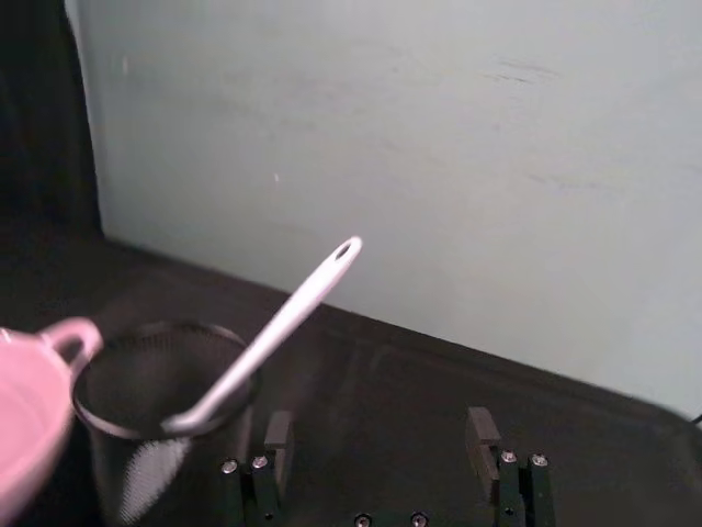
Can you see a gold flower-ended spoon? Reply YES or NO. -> NO
